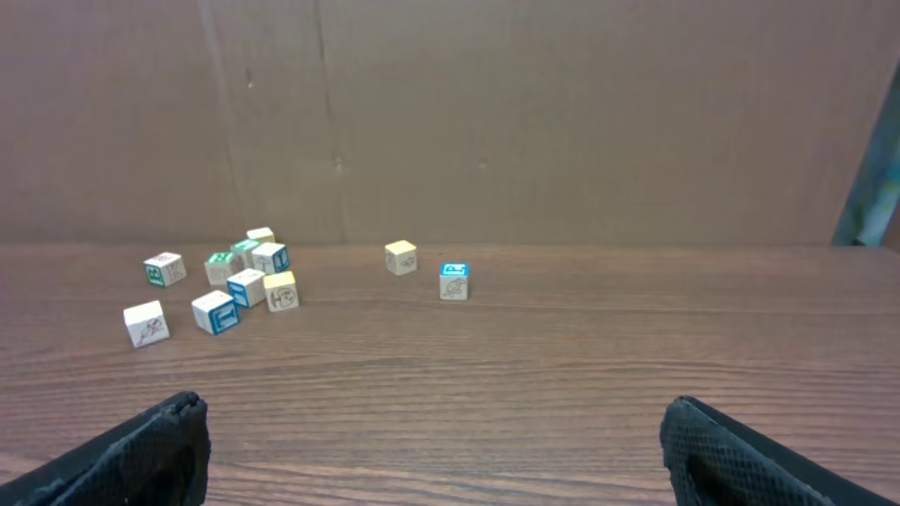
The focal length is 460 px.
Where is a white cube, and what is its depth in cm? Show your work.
Location: (145, 321)
Endpoints: (140, 306), (151, 342)
Size in pixels = sqrt((151 - 140)^2 + (342 - 306)^2) = 38 px
Real size: about 3.7 cm
Distance from the camera = focal length * real size / size in pixels = 460 * 3.7 / 38 = 44.8 cm
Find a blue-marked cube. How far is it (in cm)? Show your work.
Location: (270, 255)
Endpoints: (253, 258), (288, 258)
Size in pixels = 288 - 253 = 35 px
Real size: about 4.0 cm
Distance from the camera = focal length * real size / size in pixels = 460 * 4.0 / 35 = 52.6 cm
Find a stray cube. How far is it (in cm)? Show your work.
Location: (217, 316)
Endpoints: (196, 321), (234, 304)
Size in pixels = sqrt((234 - 196)^2 + (321 - 304)^2) = 42 px
Real size: about 3.9 cm
Distance from the camera = focal length * real size / size in pixels = 460 * 3.9 / 42 = 42.7 cm
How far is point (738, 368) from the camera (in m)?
0.384
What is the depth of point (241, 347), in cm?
42.4
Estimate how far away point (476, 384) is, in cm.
37.3
